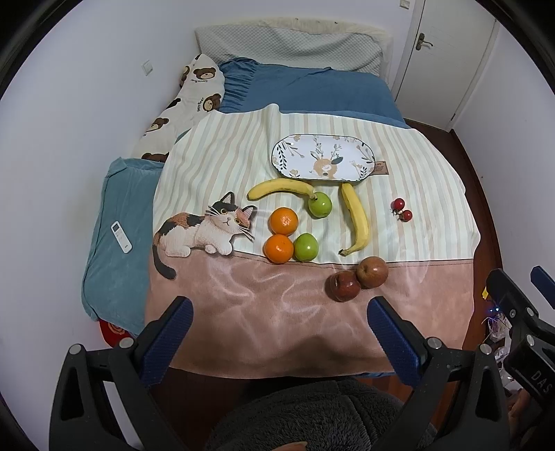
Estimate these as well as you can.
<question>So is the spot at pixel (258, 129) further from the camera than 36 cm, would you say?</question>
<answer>Yes.</answer>
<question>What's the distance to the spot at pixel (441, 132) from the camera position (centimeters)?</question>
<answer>159.3 cm.</answer>
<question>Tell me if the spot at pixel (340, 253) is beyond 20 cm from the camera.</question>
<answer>Yes.</answer>
